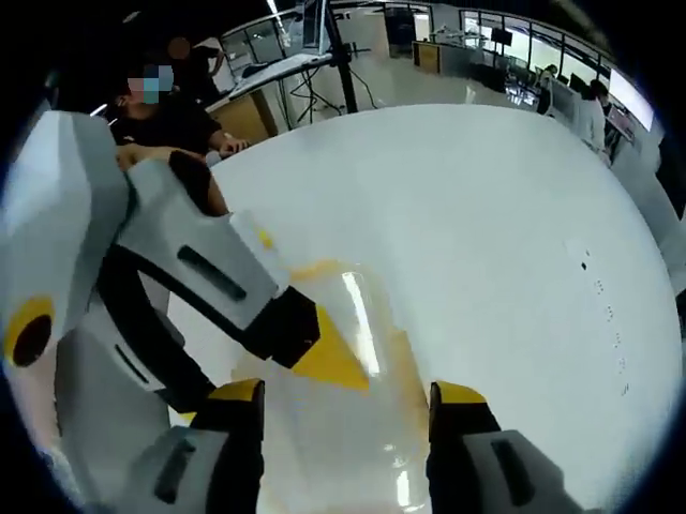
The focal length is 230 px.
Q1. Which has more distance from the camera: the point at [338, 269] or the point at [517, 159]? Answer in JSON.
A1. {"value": "point at [517, 159]"}

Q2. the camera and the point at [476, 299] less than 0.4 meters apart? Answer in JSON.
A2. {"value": true}

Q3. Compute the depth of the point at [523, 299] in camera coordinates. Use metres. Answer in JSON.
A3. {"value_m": 0.183}

